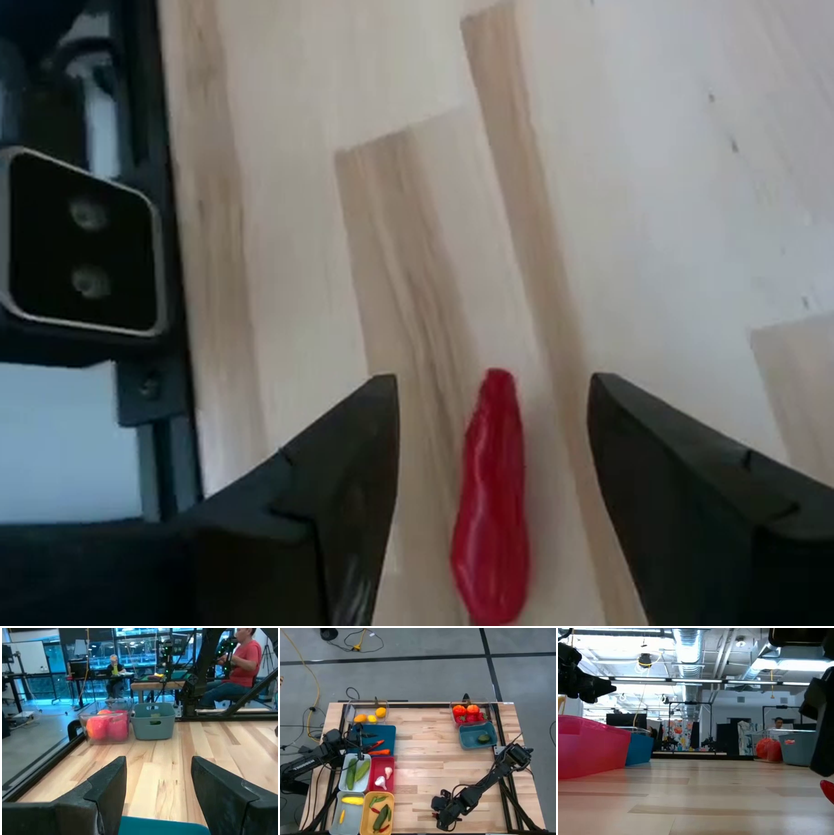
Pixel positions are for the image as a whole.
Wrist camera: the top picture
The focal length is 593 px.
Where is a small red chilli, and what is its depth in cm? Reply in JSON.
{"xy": [484, 499], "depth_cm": 12.6}
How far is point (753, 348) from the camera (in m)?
0.12
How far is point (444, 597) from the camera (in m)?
0.13
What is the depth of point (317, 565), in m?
0.06
